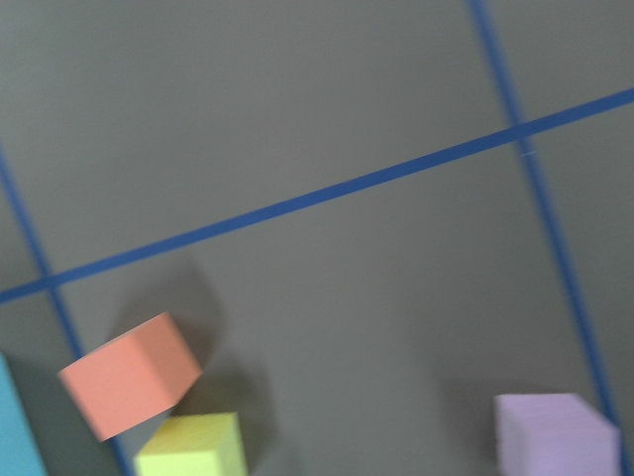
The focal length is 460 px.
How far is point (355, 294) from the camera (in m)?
0.367
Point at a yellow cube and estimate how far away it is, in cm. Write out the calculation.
Location: (196, 445)
Edge pixels: (146, 444), (242, 444)
Apparent size = 242 - 146 = 96 px
Actual size ≈ 7.6 cm
Depth = focal length × actual size / apparent size = 460 × 7.6 / 96 = 36.4 cm
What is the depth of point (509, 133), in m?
0.345
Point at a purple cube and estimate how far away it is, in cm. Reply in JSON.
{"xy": [551, 433], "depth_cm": 30.5}
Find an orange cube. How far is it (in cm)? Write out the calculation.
Location: (137, 376)
Edge pixels: (111, 341), (155, 415)
Apparent size = √((155 - 111)² + (415 - 341)²) = 86 px
Actual size ≈ 6.2 cm
Depth = focal length × actual size / apparent size = 460 × 6.2 / 86 = 33.2 cm
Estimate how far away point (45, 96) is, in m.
0.366
